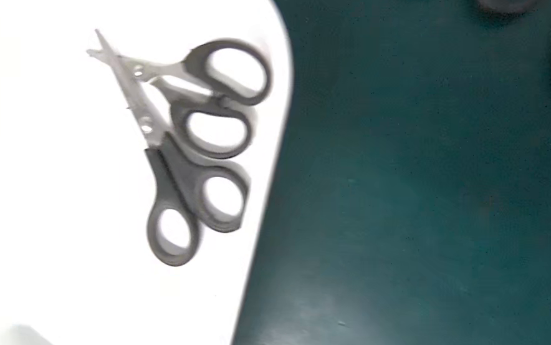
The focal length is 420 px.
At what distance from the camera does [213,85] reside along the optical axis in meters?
0.24

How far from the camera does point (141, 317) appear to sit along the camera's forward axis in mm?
233

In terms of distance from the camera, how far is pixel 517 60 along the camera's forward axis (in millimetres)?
233

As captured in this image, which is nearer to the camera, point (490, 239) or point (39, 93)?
point (490, 239)

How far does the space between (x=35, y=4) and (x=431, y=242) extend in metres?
0.23

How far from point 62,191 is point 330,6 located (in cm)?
18.6

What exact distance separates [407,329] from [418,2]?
0.16m

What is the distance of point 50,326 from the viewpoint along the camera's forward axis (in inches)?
9.47

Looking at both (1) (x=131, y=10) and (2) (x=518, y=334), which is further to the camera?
(1) (x=131, y=10)

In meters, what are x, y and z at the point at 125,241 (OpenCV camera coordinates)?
(-0.090, 0.039, 0.237)

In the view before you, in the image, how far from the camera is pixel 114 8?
0.25 metres

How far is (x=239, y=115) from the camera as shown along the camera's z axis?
9.14 inches

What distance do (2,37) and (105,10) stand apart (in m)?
0.07

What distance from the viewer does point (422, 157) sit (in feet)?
0.77

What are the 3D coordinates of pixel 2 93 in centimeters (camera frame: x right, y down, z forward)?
(-15.0, -4.1, 21.3)

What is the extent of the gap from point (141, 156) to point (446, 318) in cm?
18.4

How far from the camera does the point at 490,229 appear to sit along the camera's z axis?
0.744ft

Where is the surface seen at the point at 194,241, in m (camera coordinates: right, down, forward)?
(-0.047, 0.036, 0.231)

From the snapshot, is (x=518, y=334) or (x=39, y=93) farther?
(x=39, y=93)

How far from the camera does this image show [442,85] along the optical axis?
235 mm

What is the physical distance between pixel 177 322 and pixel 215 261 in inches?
1.59
